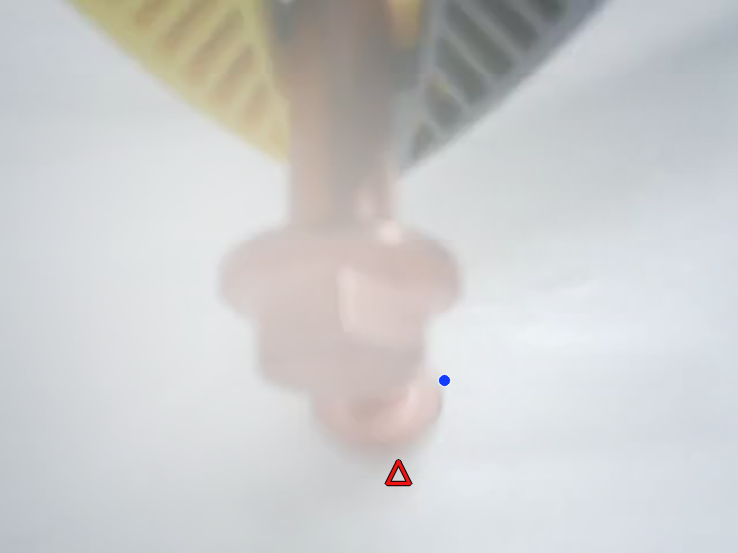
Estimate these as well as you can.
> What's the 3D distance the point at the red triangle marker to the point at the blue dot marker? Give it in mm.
41 millimetres
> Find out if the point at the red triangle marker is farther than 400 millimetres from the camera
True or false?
false
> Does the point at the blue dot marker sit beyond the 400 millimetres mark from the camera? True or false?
false
